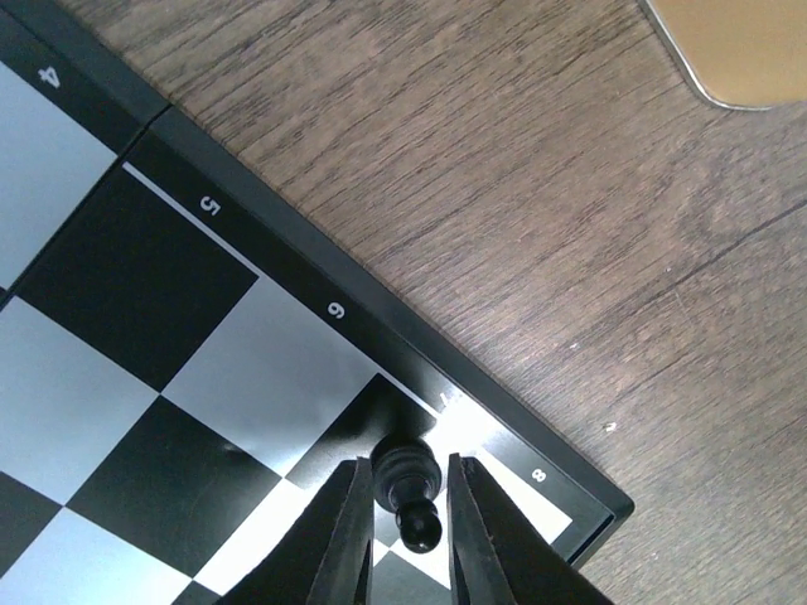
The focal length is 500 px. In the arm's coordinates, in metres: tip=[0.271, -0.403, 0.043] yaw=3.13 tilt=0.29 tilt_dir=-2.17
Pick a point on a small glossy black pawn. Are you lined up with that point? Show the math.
Small glossy black pawn: at (407, 478)
Going straight down, the gripper lands at: (405, 466)
Offset right in the picture ≈ 0.001 m
Offset up in the picture ≈ -0.003 m
Picture right, in the arm's axes = (cos(yaw), sin(yaw)) = (cos(3.13), sin(3.13)) = (-1.000, 0.012)
Picture up, in the arm's axes = (-sin(yaw), cos(yaw)) = (-0.012, -1.000)
Move = offset right * picture right + offset up * picture up = 0.001 * (-1.000, 0.012) + (-0.003) * (-0.012, -1.000) = (-0.001, 0.003) m
Goal = tip + move = (0.271, -0.403) + (-0.001, 0.003) = (0.270, -0.400) m
Distance to move = sqrt((-0.001)^2 + 0.003^2) = 0.003 m
Lined up (within 0.02 m)? 0.003 < 0.02, so yes
